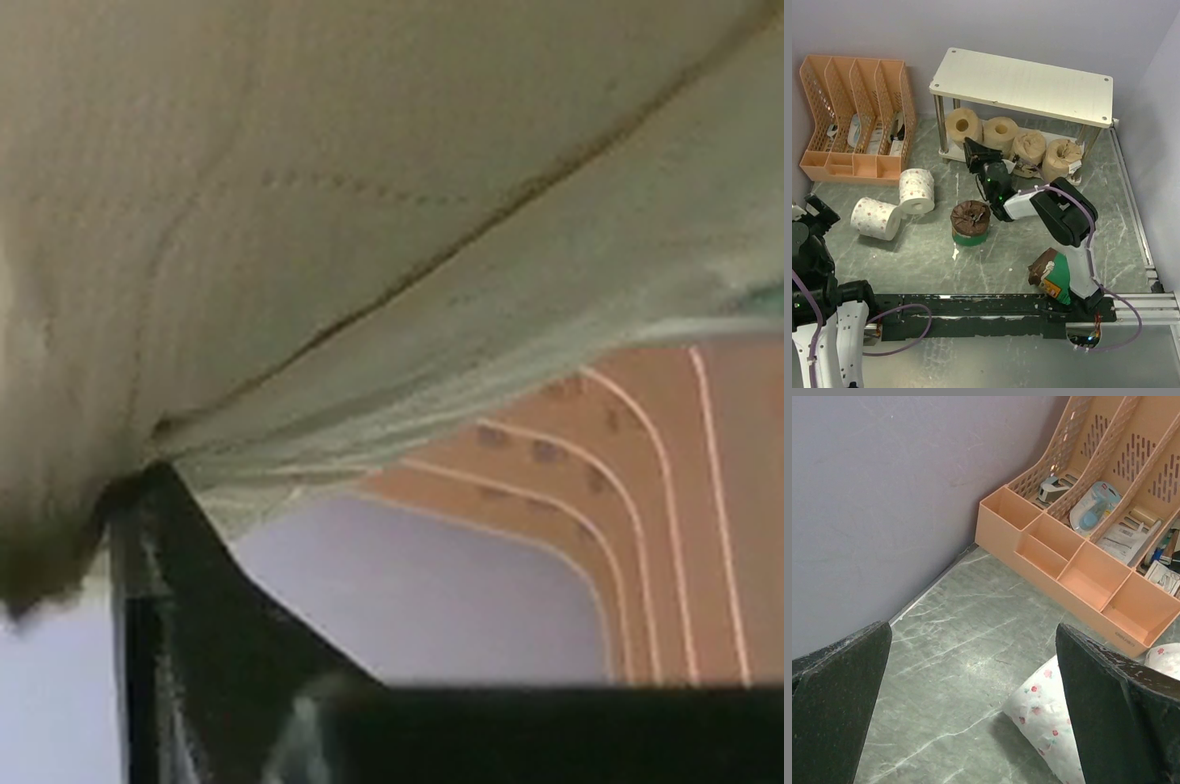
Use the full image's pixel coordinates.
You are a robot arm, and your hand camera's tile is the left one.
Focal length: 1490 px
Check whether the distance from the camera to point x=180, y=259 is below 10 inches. yes
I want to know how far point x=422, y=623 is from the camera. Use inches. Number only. 27.8
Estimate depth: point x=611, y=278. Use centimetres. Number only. 14.1
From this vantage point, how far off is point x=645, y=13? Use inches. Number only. 5.3
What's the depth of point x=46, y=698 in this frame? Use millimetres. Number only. 701
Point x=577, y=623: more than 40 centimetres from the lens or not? yes
